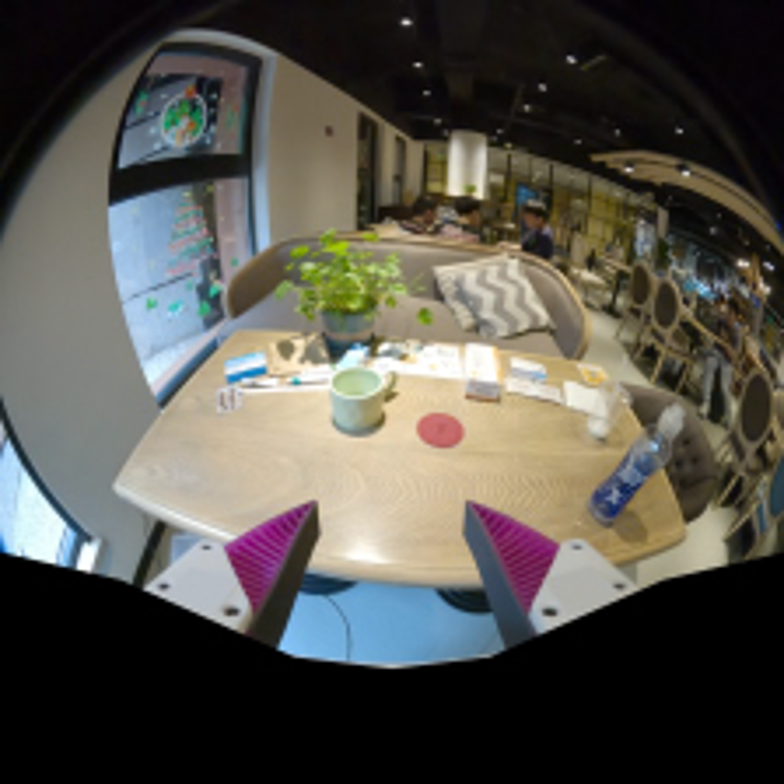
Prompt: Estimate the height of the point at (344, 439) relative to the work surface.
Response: approximately 0.0cm

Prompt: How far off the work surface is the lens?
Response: approximately 40.9cm

